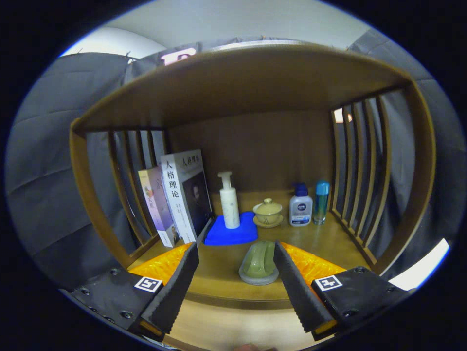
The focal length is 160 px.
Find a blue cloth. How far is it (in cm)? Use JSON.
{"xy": [222, 235], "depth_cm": 38.2}
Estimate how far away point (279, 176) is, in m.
0.479
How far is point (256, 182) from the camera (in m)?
0.497
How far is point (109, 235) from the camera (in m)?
0.238
